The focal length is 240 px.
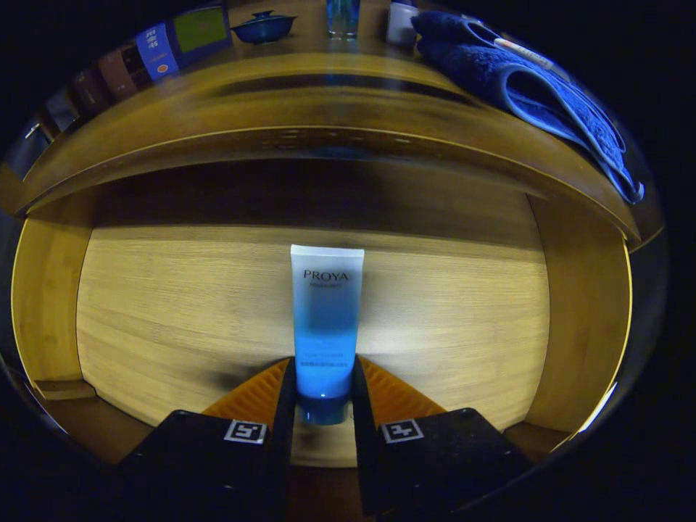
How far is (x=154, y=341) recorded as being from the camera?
141mm

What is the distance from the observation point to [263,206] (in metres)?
0.178

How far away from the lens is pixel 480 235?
0.185 metres

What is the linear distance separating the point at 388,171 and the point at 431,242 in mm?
80

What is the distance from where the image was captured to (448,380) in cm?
15.0

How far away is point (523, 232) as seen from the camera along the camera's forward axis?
0.622 ft

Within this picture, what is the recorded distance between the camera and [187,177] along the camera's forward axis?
0.603 ft

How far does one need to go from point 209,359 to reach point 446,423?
16.5cm

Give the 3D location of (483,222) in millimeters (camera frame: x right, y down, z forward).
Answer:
(123, -40, 188)

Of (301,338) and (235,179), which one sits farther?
(235,179)

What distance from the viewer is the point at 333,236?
0.573 ft

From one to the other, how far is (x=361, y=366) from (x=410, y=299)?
67mm

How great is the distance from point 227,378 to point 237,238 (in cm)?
12.5

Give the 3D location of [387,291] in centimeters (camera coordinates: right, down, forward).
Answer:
(2.9, 2.5, 16.8)

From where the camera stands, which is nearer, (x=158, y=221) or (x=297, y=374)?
(x=297, y=374)

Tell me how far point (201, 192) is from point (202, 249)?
0.214 ft

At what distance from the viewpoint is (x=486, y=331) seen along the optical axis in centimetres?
16.4

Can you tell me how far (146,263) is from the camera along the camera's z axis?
0.161m

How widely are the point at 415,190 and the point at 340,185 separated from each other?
6.5cm

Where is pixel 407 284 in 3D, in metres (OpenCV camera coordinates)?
(0.044, 0.019, 0.171)

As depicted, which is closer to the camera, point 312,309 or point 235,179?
point 312,309
